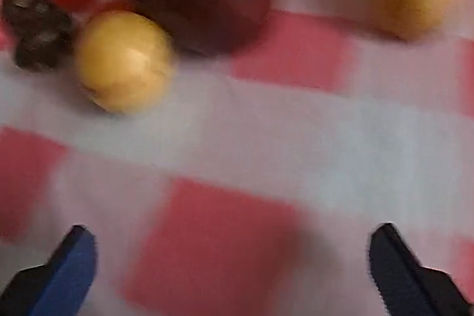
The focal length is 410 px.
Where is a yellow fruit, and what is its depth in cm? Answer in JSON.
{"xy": [122, 55], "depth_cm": 16.2}
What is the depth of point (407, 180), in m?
0.143
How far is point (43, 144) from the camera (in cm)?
18.9
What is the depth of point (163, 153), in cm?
17.2
